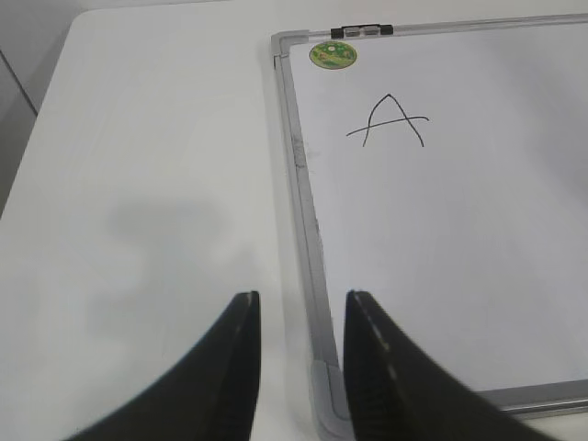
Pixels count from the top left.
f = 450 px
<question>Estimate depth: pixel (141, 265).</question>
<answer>It's 37.0 centimetres away.</answer>
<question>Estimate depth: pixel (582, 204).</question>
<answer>It's 40.9 centimetres away.</answer>
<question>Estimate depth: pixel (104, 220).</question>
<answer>It's 39.7 centimetres away.</answer>
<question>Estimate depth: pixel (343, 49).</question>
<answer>It's 54.7 centimetres away.</answer>
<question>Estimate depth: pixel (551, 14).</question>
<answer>It's 59.8 centimetres away.</answer>
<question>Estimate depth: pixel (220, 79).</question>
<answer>It's 51.5 centimetres away.</answer>
